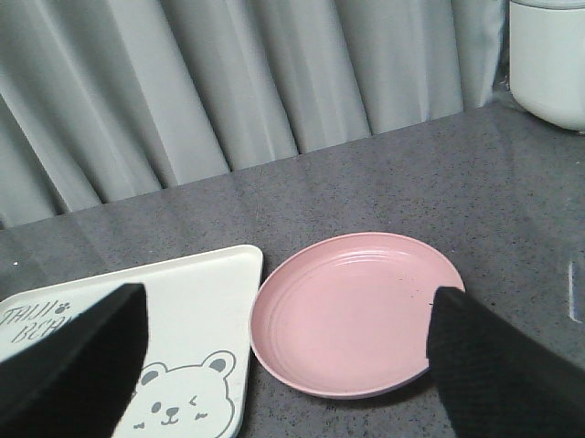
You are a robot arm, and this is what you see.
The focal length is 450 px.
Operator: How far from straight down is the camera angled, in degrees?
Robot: 59°
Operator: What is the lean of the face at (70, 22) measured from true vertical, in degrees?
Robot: 3°
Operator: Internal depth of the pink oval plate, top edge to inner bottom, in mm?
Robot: 21 millimeters
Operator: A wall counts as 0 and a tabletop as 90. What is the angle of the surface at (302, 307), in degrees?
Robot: 83°
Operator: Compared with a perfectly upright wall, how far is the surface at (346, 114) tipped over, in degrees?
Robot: 5°
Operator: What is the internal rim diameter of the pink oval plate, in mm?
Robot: 190 millimeters
